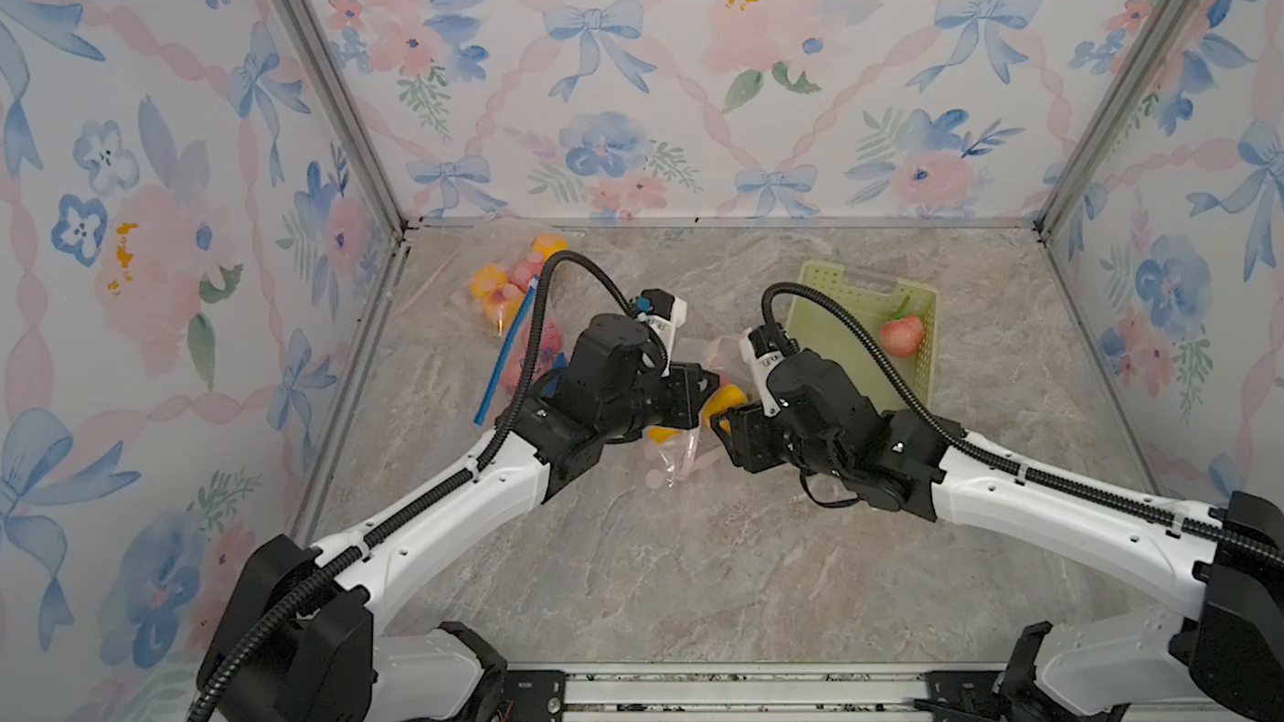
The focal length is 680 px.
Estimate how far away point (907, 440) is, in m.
0.59
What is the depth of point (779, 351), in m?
0.69
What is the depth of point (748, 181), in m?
1.20
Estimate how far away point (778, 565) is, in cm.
85.6
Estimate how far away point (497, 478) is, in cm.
53.4
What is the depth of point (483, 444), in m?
0.56
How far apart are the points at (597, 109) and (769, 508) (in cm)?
65.3
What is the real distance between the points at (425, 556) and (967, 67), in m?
0.98
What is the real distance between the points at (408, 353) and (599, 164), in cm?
43.6
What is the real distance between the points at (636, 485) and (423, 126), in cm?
66.5
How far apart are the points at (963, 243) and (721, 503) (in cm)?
65.0
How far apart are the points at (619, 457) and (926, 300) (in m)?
0.52
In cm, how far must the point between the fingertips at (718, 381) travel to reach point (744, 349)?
8.6
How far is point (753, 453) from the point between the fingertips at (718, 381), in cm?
12.4
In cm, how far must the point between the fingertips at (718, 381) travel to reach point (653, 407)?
13.0
